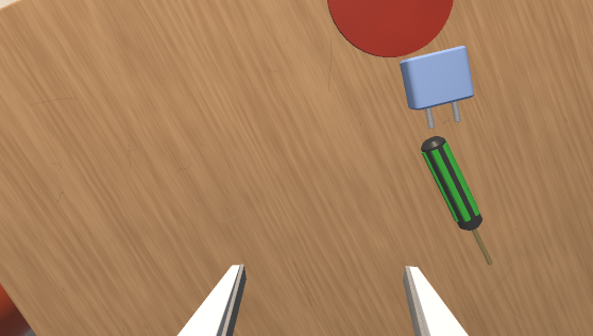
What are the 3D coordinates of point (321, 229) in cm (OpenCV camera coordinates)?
(2.0, 4.4, 27.2)

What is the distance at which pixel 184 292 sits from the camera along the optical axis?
0.28m

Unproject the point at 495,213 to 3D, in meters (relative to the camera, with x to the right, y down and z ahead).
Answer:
(0.153, 0.034, 0.269)

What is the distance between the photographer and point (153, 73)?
0.817 feet

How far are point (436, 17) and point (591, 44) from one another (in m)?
0.12

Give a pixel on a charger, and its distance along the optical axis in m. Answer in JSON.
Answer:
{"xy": [438, 81], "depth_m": 0.226}

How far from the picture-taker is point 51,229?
0.894ft

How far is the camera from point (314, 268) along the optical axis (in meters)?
0.28

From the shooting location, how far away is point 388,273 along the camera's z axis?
28.0cm

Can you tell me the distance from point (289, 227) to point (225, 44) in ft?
0.45

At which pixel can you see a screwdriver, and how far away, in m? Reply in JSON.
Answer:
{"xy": [453, 187], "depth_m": 0.245}

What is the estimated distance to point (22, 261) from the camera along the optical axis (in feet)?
0.91

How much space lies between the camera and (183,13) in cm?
24.0

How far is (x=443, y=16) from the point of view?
235mm
